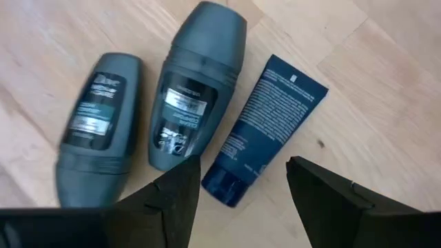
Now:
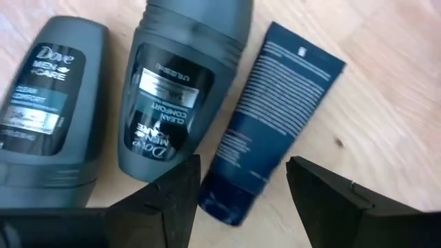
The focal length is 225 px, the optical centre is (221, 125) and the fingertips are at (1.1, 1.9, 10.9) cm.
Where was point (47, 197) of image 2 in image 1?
[98, 180]
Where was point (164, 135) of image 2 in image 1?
[182, 136]
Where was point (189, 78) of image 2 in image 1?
[199, 94]
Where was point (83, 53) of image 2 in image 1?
[125, 78]
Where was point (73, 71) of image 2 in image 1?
[118, 91]
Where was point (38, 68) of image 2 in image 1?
[95, 90]
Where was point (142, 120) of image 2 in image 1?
[167, 125]
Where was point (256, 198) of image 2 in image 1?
[249, 186]
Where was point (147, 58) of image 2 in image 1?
[171, 81]
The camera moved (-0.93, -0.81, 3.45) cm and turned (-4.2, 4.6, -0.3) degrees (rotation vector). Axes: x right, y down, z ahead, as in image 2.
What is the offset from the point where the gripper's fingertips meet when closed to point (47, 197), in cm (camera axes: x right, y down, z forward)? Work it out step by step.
Match in image 1: (98, 180)
Lens distortion: small
Corrected for the turn = (98, 180) rotated by (4.2, -4.6, 0.3) degrees = (75, 164)
Disparity in y = 164 - 197 = -33 px
Pixels from centre = 164 - 125 = 39 px
Depth = (focal length * move down - pixels from centre * move ahead) / disparity = (225 * (-0.81) - 39 * 3.45) / (-33) = (-182.25 - 134.55) / (-33) = -316.8 / (-33) = 9.6 cm
Right of the camera = (x - centre x) * depth / focal length = (47 - 221) * 9.6 / 225 = -7.4 cm
Down from the camera = (y - centre y) * depth / focal length = (197 - 125) * 9.6 / 225 = 3.1 cm
From the fingertips = (right, down, depth) - fingertips = (-7.4, 3.1, 9.6) - (1.1, 1.9, 10.9) = (-8.5, 1.2, -1.3) cm
Between the fingers? no
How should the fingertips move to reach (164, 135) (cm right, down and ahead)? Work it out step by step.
Match in image 1: (182, 136)
Lens distortion: small
Corrected for the turn = (182, 136) rotated by (4.2, -4.6, 0.3) degrees = (163, 119)
Disparity in y = 119 - 135 = -16 px
Pixels from centre = 119 - 125 = -6 px
Depth = (focal length * move down - pixels from centre * move ahead) / disparity = (225 * (-0.81) - (-6) * 3.45) / (-16) = (-182.25 - (-20.7)) / (-16) = -161.55 / (-16) = 10.1 cm
Right of the camera = (x - centre x) * depth / focal length = (164 - 221) * 10.1 / 225 = -2.6 cm
Down from the camera = (y - centre y) * depth / focal length = (135 - 125) * 10.1 / 225 = 0.4 cm
From the fingertips = (right, down, depth) - fingertips = (-2.6, 0.4, 10.1) - (1.1, 1.9, 10.9) = (-3.7, -1.5, -0.8) cm
Between the fingers? maybe
